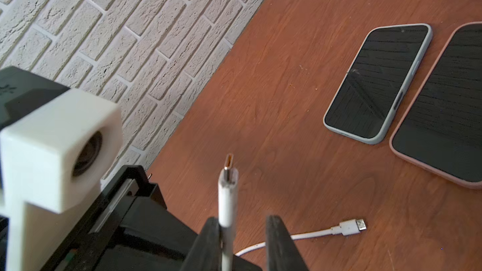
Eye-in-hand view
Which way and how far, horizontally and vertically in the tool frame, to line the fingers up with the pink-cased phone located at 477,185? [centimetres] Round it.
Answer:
18 centimetres to the right; 4 centimetres down.
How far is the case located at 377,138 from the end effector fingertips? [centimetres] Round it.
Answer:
20 centimetres.
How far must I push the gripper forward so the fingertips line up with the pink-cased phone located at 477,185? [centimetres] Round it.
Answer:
7 centimetres.
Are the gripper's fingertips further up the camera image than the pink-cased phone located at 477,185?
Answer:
No.
